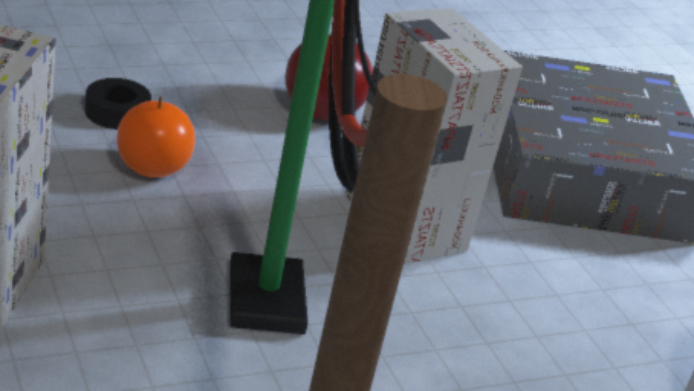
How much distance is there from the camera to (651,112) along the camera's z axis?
1.161 metres

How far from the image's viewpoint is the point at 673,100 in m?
1.189

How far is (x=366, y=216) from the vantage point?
525 mm

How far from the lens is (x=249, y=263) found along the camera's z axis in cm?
94.6

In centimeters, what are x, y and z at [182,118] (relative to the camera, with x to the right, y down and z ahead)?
(-13.3, -6.3, 102.4)

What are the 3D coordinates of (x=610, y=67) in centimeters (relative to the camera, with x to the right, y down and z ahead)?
(24.8, -12.0, 122.2)

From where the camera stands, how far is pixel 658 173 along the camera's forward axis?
3.515 feet

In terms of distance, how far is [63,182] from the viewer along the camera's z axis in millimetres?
1014

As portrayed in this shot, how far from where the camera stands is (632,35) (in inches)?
56.89

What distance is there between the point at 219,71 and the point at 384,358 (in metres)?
0.414

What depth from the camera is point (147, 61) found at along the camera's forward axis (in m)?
1.203
